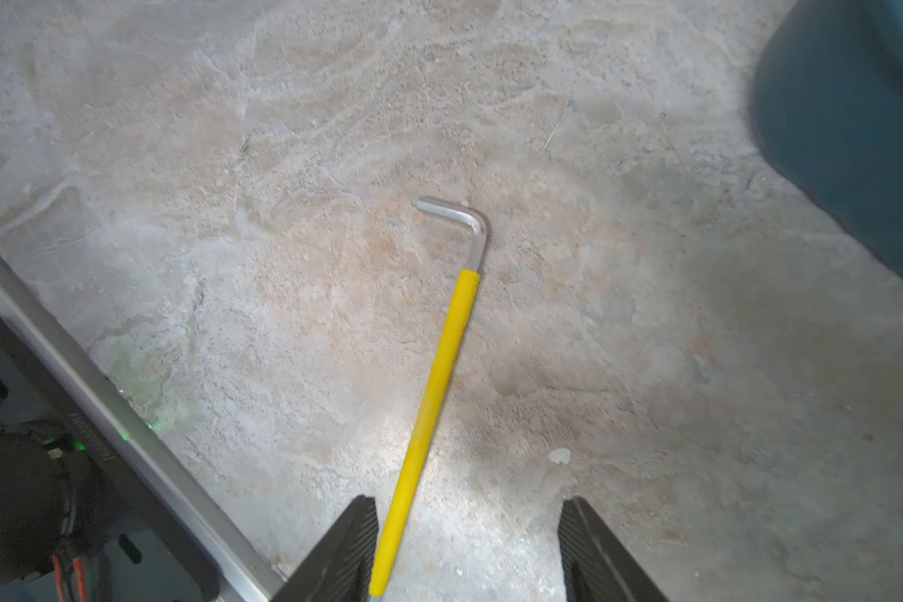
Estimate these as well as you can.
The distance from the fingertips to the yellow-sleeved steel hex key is 12.4 centimetres.
